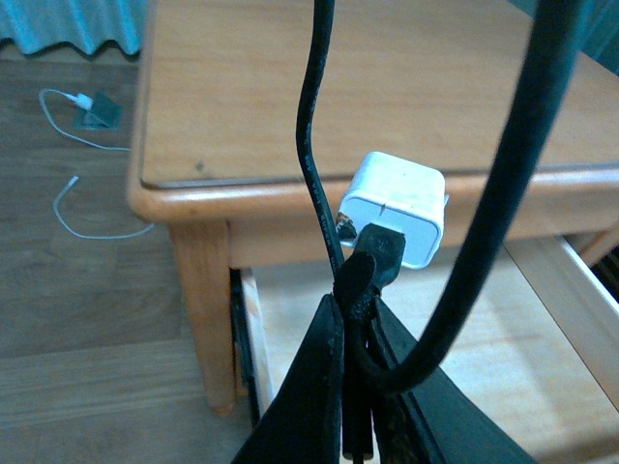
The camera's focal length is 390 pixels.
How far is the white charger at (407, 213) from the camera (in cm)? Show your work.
Real span ≈ 3.2 cm
Edges: (345, 193), (443, 226)
Span in pixels = √((443 − 345)² + (226 − 193)²) = 103 px
Distance = focal length × real span / span in pixels = 390 × 3.2 / 103 = 12.1 cm
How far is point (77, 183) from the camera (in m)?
0.896
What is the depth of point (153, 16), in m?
0.360
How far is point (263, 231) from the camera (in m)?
0.261
